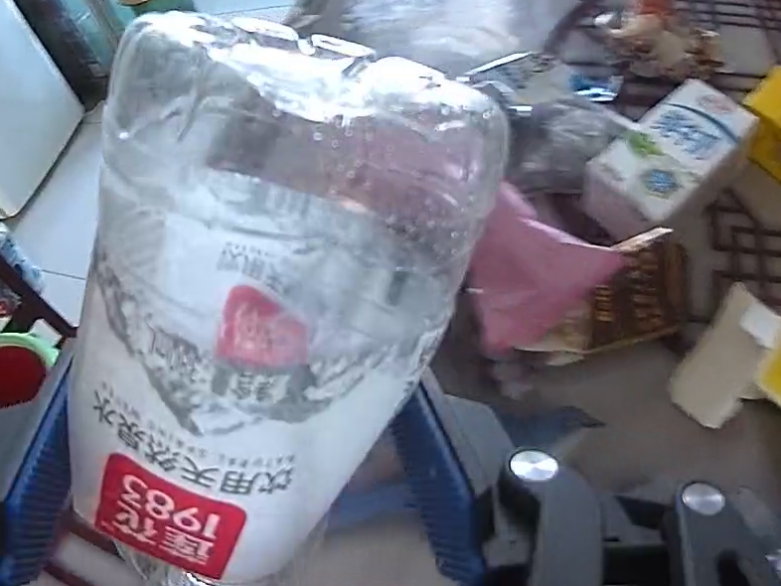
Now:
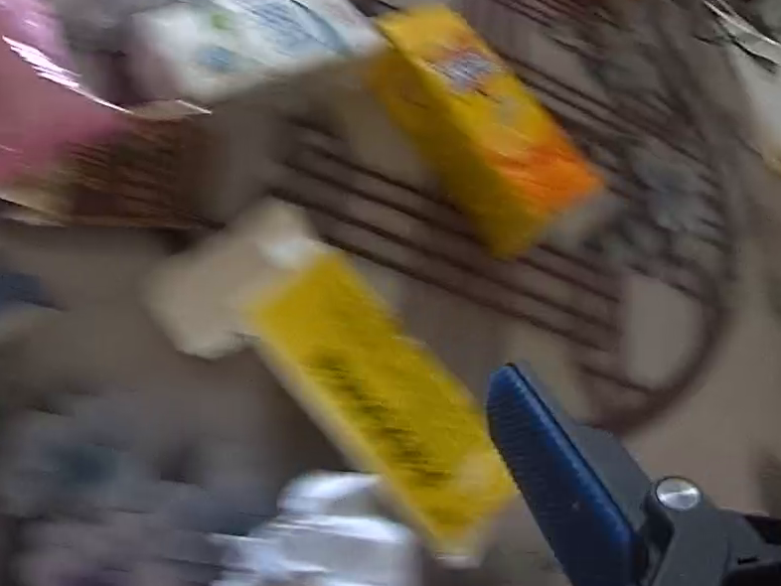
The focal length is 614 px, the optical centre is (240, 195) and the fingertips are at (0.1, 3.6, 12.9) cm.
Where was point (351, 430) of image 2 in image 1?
out of view
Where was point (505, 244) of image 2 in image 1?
out of view
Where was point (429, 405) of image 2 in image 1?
out of view
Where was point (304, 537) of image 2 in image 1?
out of view
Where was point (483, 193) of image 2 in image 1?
out of view
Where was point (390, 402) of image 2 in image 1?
out of view
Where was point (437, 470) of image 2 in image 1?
out of view
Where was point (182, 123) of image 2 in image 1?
[657, 246]
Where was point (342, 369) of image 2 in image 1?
out of view
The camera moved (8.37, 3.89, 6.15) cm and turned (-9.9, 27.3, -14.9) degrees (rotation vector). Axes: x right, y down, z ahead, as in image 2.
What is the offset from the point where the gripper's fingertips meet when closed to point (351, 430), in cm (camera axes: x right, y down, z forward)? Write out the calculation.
Match in image 1: out of view, so can't triangulate
Depth: about 18.1 cm
Right of the camera: about 3.5 cm
Down from the camera: about 7.4 cm
Offset = (right, down, depth) - fingertips = (3.5, 7.4, 18.1) - (0.1, 3.6, 12.9) = (3.4, 3.8, 5.2) cm
Between the fingers? no
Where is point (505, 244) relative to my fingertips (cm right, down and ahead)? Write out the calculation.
Match in image 1: out of view, so can't triangulate
Depth: about 26.9 cm
Right of the camera: about 12.4 cm
Down from the camera: about 2.3 cm
Offset = (right, down, depth) - fingertips = (12.4, 2.3, 26.9) - (0.1, 3.6, 12.9) = (12.3, -1.3, 14.0) cm
Between the fingers? no
